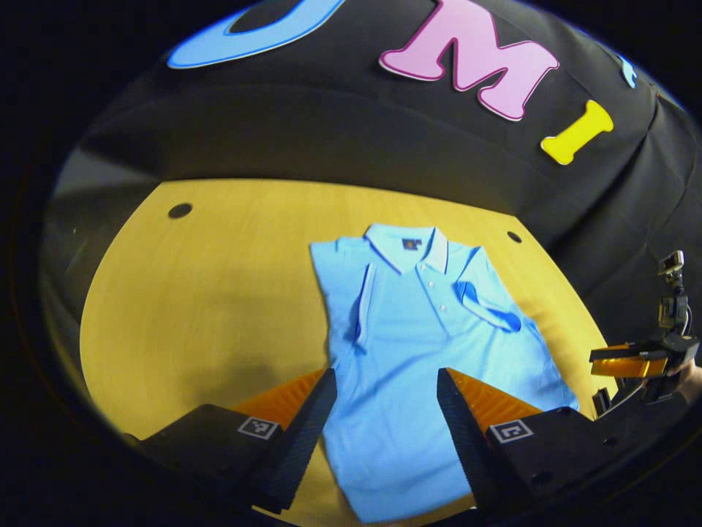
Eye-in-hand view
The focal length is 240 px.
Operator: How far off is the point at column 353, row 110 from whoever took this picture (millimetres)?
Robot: 327
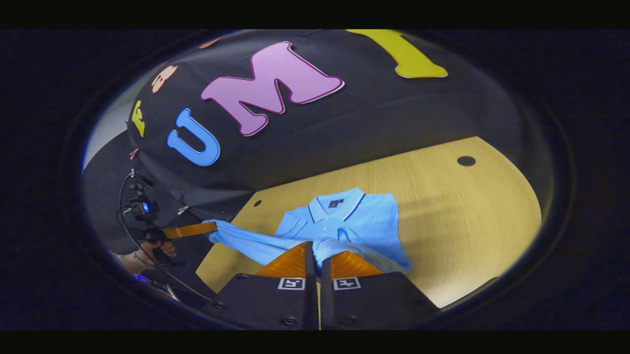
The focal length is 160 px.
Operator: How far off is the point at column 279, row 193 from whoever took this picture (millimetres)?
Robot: 730
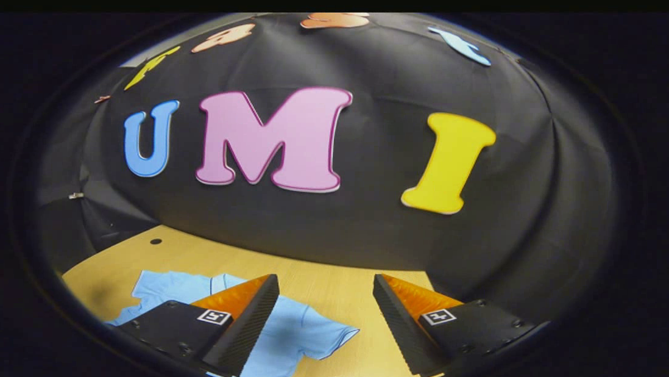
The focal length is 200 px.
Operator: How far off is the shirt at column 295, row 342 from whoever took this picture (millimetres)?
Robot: 287
